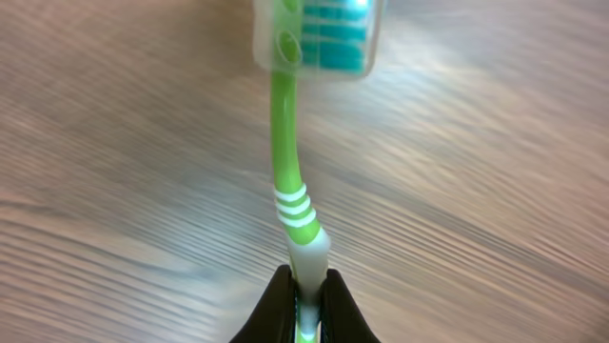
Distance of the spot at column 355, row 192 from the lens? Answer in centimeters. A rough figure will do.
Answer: around 15cm
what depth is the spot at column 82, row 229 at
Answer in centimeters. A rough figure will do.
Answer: around 16cm
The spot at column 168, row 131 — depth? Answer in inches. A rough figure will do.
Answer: around 6in
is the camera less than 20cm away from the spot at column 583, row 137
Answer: yep
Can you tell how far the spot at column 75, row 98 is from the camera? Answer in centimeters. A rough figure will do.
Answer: around 14cm
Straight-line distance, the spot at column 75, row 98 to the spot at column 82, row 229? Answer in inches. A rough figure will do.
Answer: around 3in
